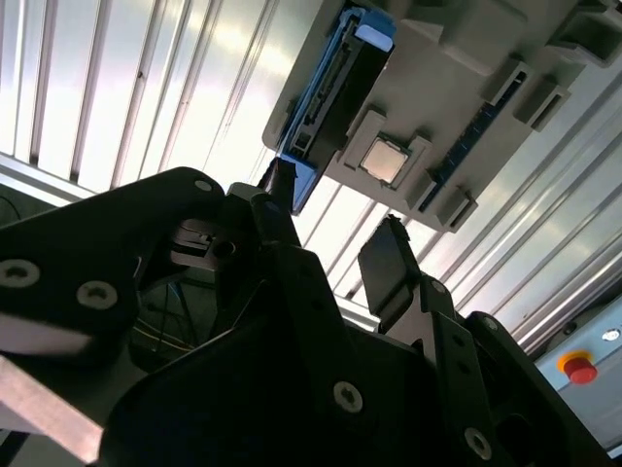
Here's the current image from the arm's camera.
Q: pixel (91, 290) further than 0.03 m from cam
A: Yes.
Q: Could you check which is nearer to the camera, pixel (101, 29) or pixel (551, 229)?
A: pixel (101, 29)
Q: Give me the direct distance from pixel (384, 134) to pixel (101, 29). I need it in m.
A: 0.252
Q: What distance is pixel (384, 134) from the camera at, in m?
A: 0.338
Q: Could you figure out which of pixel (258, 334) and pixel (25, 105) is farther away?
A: pixel (25, 105)
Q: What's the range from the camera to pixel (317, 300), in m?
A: 0.082
